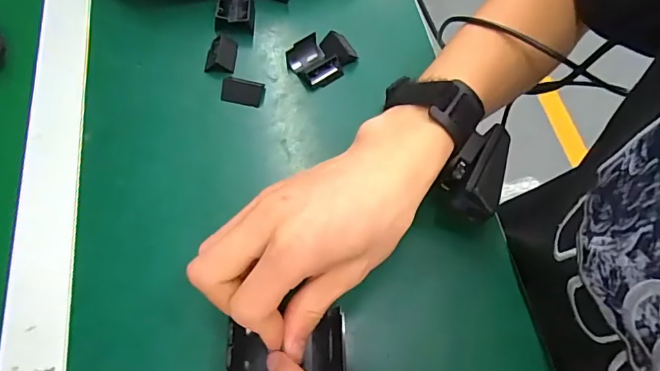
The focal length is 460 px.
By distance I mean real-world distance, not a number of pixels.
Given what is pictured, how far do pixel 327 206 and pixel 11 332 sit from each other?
22.2cm

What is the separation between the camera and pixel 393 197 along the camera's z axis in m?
0.249

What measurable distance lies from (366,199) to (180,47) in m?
0.259

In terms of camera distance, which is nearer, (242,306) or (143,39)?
(242,306)

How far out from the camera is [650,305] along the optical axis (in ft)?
0.640

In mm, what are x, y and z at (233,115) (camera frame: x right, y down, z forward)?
(-78, -56, 369)

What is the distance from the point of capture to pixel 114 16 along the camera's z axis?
41.7cm

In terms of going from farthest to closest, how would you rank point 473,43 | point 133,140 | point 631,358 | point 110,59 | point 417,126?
1. point 110,59
2. point 133,140
3. point 473,43
4. point 417,126
5. point 631,358

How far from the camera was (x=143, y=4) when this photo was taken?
0.423 metres

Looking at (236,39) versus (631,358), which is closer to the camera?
(631,358)

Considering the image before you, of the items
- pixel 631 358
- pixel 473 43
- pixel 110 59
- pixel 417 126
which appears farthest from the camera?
pixel 110 59

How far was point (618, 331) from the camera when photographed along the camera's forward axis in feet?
0.712

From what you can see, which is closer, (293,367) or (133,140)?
(293,367)

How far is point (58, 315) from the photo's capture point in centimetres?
29.4

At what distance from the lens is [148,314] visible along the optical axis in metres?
0.298

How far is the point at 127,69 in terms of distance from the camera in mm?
395

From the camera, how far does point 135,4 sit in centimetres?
42.3

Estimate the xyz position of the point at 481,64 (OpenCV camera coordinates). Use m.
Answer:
(0.095, -0.076, 0.289)

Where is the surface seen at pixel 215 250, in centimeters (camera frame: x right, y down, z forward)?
(-5.8, 3.3, 23.4)

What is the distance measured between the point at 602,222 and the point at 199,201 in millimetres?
250

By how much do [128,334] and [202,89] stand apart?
0.197m

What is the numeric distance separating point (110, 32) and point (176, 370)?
0.295 m

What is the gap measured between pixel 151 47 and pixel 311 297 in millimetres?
281
